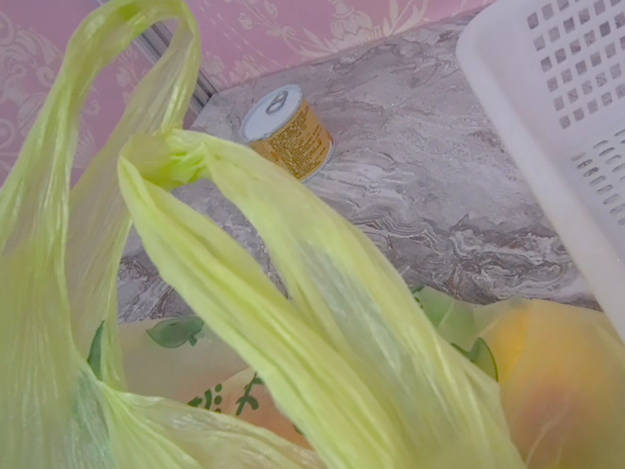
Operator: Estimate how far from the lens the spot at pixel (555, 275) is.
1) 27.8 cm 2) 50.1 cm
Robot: 1
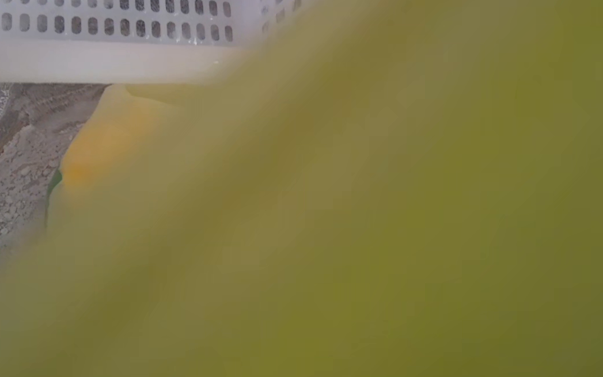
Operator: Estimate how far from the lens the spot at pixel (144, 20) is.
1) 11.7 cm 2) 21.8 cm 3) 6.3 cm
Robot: 2
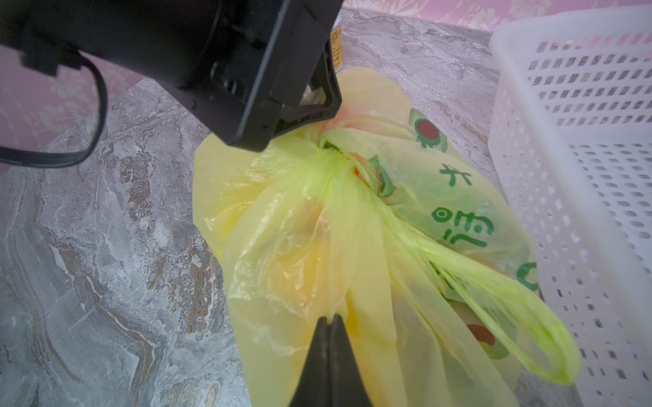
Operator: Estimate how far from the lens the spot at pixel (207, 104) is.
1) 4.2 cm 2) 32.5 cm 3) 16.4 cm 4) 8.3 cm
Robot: 4
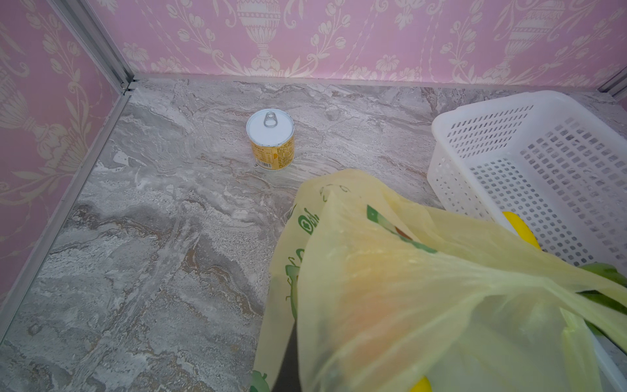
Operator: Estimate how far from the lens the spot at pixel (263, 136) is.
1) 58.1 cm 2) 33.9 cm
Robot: 2
